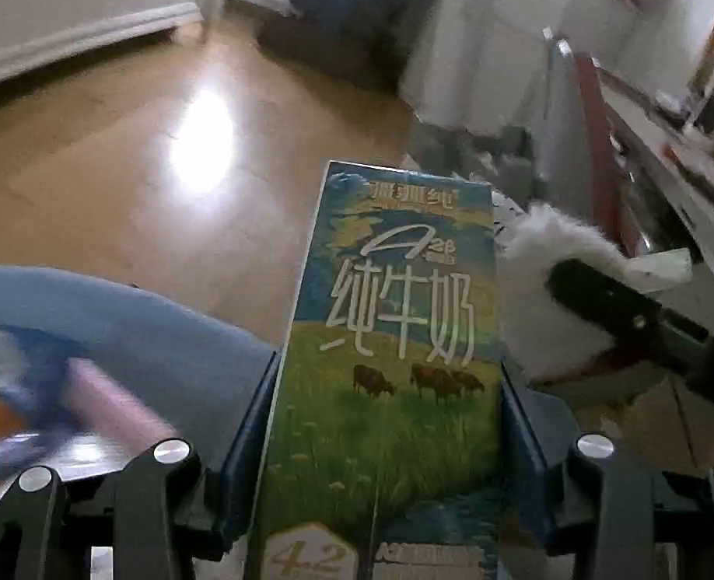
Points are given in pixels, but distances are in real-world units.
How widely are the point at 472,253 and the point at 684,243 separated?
467 millimetres

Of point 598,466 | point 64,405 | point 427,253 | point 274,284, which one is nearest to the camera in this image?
point 598,466

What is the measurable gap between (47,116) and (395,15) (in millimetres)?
2048

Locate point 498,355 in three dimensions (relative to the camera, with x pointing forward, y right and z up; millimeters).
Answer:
(105, 32, -15)

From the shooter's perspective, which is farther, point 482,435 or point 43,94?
point 43,94

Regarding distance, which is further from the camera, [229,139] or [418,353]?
[229,139]

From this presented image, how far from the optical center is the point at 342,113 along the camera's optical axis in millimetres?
2250

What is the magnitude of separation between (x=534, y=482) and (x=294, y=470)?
4.6cm

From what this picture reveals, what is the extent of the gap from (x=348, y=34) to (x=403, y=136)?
757mm

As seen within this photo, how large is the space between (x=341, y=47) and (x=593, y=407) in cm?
243.7

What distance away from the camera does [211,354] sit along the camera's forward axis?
0.969ft

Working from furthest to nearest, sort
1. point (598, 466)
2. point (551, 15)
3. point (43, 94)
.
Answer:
point (551, 15), point (43, 94), point (598, 466)

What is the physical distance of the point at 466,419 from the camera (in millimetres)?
97

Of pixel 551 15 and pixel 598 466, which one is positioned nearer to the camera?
pixel 598 466

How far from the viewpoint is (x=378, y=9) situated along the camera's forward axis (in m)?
2.378

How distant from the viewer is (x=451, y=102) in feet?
2.352

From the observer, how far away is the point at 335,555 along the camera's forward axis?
0.084 metres

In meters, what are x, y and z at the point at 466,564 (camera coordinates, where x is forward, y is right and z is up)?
(0.084, 0.021, -0.056)

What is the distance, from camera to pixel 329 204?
0.399 ft

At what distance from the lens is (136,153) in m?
1.422

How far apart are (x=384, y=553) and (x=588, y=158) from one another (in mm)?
613

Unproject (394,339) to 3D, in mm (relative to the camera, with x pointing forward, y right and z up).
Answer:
(105, 8, -11)

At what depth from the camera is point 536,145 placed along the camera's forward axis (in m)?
0.737
